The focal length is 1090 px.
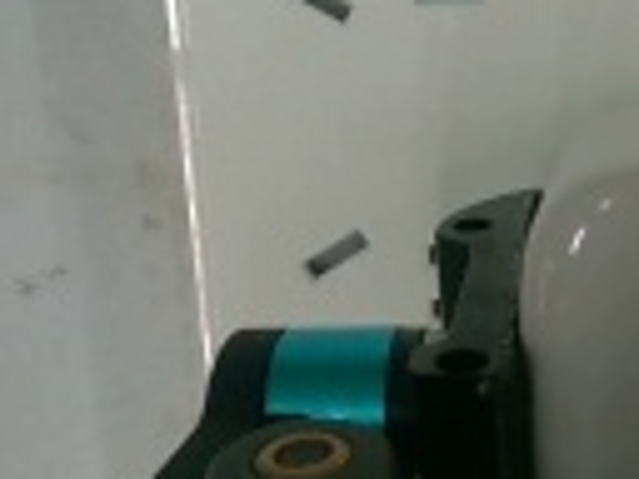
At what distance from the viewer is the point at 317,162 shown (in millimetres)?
128

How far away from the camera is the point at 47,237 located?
165 millimetres

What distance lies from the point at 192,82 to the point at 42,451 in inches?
2.68

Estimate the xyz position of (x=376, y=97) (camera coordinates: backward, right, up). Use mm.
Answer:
(-126, 7, 16)

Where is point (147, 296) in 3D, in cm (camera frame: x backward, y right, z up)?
(-16.4, -2.3, -0.8)

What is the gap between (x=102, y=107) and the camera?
0.528ft

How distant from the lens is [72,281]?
165 millimetres

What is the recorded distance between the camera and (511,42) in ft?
0.402

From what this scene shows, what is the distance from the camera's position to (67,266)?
0.165 meters

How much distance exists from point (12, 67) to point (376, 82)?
5.8cm

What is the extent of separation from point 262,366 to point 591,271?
1.05 inches

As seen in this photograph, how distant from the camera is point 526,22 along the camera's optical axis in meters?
0.122

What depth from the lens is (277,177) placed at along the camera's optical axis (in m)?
0.129

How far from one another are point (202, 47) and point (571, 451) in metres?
0.067

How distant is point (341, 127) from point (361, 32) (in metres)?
0.011

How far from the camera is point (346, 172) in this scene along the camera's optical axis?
128 mm

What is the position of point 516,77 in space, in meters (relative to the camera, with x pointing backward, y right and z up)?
(-0.123, 0.022, 0.018)
